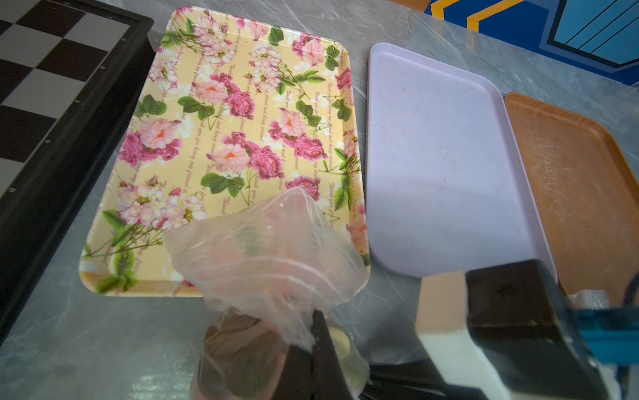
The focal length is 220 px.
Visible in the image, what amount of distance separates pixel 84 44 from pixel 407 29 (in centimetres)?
43.3

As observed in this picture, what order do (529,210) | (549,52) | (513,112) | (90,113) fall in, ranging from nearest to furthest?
(90,113), (529,210), (513,112), (549,52)

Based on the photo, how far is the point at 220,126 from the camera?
0.732 feet

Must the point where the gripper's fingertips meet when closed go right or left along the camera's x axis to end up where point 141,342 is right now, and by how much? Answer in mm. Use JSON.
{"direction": "left", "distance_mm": 117}

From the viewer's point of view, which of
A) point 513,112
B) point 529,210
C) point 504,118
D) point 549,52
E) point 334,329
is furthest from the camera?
point 549,52

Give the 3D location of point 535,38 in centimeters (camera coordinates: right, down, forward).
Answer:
(47.0, -31.0, 46.7)

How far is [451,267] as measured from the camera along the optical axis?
0.742ft

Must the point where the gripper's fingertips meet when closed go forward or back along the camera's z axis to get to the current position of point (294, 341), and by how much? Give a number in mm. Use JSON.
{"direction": "back", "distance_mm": 18}

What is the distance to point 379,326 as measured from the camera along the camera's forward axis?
0.626ft

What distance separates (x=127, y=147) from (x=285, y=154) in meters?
0.13

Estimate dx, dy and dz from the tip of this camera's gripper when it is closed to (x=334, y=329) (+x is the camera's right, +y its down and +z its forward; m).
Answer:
(0.011, 0.012, 0.017)

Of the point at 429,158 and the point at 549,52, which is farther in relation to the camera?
the point at 549,52

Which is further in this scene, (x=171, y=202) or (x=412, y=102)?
(x=412, y=102)

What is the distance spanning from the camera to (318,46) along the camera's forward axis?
0.30 m

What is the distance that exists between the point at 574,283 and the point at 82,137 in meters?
0.49

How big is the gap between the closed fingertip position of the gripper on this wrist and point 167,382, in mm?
126

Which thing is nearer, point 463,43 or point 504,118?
point 504,118

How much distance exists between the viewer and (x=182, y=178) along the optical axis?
195 millimetres

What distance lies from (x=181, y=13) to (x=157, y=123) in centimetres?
14.3

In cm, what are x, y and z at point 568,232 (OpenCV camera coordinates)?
(32.5, 4.3, 28.2)

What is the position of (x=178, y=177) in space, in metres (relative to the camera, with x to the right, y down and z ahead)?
(-0.116, -0.015, 0.195)

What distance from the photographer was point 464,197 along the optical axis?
0.872ft

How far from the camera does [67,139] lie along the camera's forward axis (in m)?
0.16

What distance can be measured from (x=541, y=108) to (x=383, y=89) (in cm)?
29.5

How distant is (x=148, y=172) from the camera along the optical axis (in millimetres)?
191

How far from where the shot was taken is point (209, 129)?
219 millimetres

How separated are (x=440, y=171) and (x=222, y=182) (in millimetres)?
249
